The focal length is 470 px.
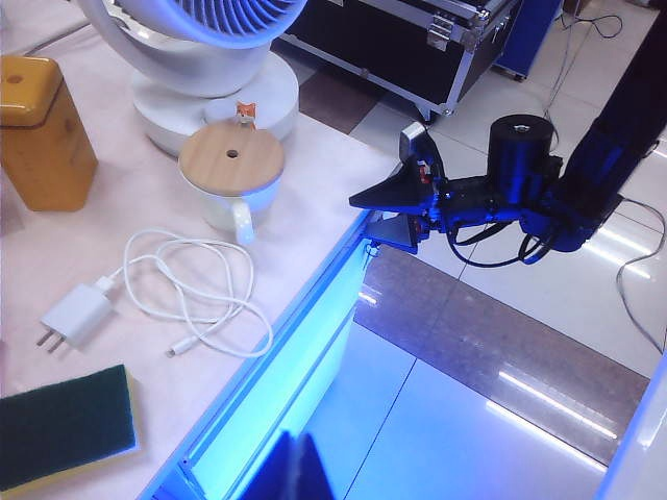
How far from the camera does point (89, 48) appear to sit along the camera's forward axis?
27.45 inches

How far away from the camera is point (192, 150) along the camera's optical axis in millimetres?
480

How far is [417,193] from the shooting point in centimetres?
49.8

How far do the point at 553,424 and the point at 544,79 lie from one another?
1.65 meters

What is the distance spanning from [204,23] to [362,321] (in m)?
0.99

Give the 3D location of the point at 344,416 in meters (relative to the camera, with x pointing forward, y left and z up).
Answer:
(1.159, -0.005, -0.404)

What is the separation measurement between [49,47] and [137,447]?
0.61m

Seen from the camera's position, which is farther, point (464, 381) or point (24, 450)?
point (464, 381)

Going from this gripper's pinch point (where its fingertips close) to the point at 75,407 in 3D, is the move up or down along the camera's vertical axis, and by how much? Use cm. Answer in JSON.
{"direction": "down", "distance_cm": 8.4}

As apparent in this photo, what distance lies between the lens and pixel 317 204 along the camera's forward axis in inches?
22.27

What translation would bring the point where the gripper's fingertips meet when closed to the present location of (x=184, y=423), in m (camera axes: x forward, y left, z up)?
(0.307, 0.124, -0.108)

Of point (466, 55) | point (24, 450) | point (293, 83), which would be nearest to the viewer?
point (24, 450)

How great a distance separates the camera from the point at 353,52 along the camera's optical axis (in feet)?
6.03

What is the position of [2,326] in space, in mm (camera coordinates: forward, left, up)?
(433, 310, -69)

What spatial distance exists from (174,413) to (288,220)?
9.35 inches

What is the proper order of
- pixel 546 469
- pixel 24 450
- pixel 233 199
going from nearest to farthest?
pixel 24 450, pixel 233 199, pixel 546 469

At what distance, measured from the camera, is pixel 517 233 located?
1587 millimetres

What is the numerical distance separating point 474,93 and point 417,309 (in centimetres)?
118.6

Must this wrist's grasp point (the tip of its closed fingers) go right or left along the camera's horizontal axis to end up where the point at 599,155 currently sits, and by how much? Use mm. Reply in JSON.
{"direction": "right", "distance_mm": 233}

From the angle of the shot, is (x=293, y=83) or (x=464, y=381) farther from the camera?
(x=464, y=381)

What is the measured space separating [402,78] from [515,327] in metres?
1.02

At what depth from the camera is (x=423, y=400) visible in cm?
120.5

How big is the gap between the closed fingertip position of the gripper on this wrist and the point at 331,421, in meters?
1.12

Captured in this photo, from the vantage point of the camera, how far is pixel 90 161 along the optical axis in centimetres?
53.6

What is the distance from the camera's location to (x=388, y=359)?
4.130ft

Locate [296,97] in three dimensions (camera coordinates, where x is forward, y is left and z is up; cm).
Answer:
(60.4, 5.9, 19.6)
